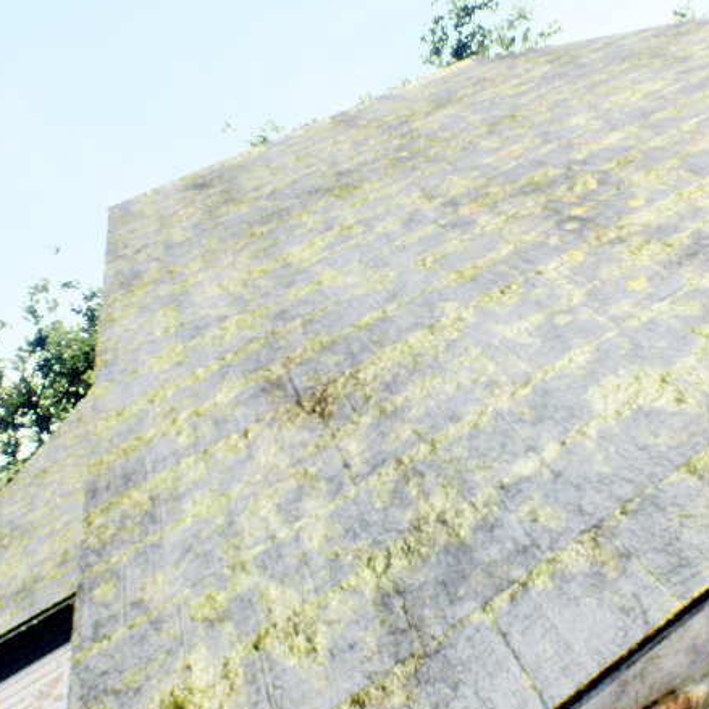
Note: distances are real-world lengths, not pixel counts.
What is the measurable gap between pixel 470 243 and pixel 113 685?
2864 millimetres

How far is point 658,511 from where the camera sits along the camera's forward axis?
5.65 feet

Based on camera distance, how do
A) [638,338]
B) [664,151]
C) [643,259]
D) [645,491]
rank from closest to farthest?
[645,491], [638,338], [643,259], [664,151]

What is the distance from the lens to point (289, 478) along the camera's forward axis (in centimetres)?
241

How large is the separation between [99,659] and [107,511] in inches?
28.4

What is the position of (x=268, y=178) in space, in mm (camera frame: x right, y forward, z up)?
(-965, 5874, 2035)

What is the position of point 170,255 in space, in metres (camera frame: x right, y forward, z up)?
(-1.70, 4.95, 0.94)

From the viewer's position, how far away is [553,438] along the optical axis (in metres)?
2.07

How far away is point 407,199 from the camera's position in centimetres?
427

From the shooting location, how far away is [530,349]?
8.14ft

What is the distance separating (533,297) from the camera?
109 inches

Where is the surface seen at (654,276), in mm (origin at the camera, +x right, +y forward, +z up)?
(1588, 2560, 412)

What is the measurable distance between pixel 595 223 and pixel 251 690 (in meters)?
2.96

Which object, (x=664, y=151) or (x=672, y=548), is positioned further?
(x=664, y=151)

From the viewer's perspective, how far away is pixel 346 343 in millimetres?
3026

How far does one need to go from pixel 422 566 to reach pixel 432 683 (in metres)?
0.36

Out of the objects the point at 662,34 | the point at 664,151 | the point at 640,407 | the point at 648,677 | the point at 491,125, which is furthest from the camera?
the point at 662,34

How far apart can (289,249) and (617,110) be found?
3213 mm

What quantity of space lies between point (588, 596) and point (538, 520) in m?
0.29

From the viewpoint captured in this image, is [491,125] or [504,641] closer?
[504,641]

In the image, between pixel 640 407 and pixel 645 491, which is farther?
pixel 640 407

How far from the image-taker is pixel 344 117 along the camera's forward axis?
700 cm

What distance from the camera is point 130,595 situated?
88.6 inches
